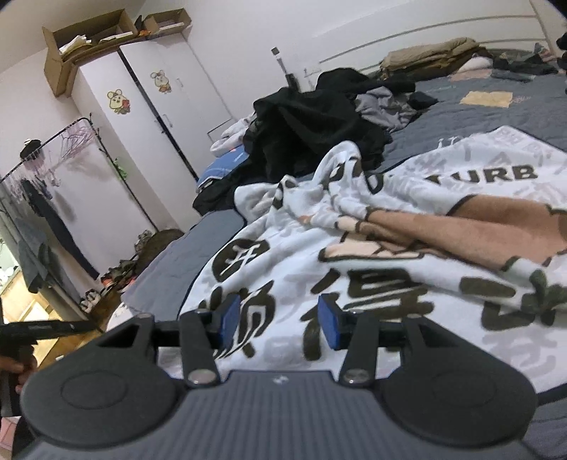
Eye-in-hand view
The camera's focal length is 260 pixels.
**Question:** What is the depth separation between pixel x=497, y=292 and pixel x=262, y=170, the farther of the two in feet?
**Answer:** 2.0 feet

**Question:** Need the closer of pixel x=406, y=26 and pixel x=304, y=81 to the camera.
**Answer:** pixel x=406, y=26

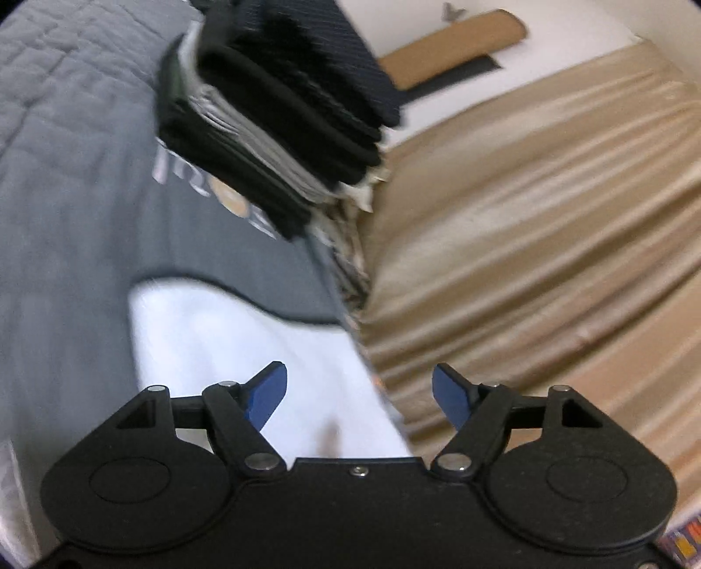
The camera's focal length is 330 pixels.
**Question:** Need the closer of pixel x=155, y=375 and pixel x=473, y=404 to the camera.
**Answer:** pixel x=473, y=404

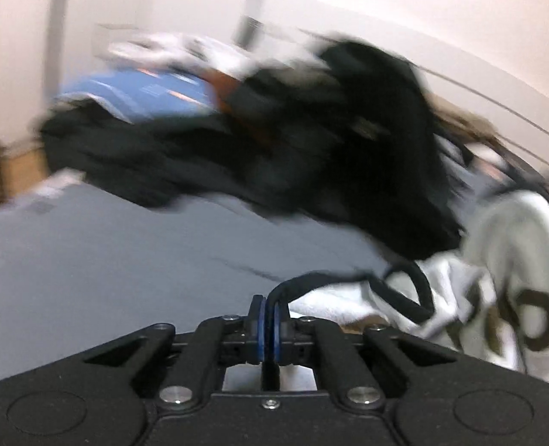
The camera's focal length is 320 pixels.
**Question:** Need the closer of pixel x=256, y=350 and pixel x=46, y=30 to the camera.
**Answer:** pixel x=256, y=350

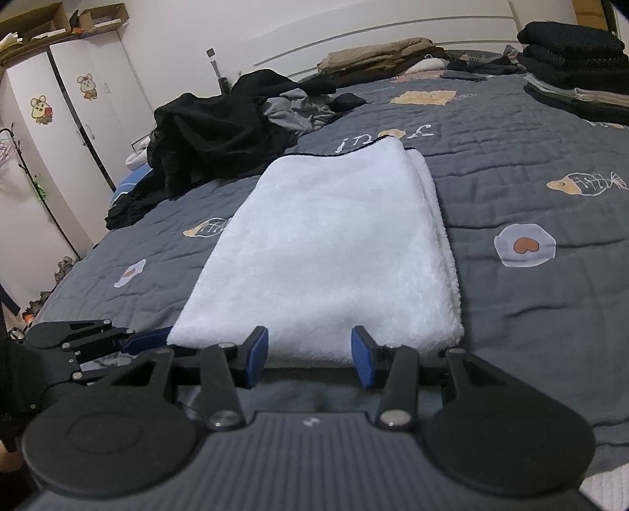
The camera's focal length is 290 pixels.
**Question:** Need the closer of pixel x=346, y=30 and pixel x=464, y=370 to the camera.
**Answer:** pixel x=464, y=370

